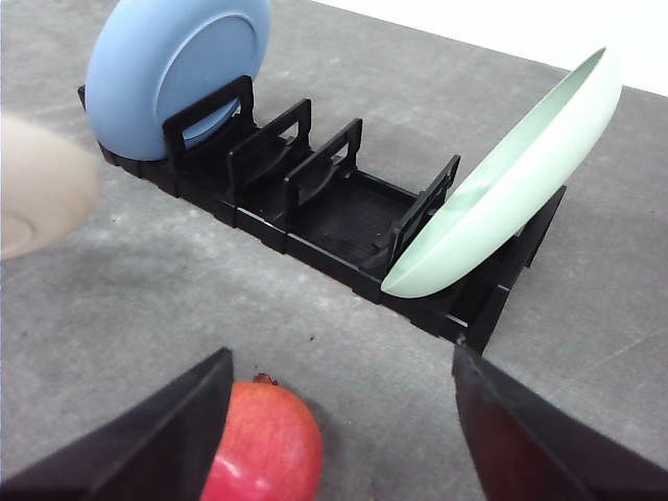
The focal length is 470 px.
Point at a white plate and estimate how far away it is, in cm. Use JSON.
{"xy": [541, 151], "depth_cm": 21.4}
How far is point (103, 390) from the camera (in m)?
0.308
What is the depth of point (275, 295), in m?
0.364
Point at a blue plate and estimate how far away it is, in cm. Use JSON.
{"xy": [163, 52], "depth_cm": 33.1}
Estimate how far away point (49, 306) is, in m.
0.351
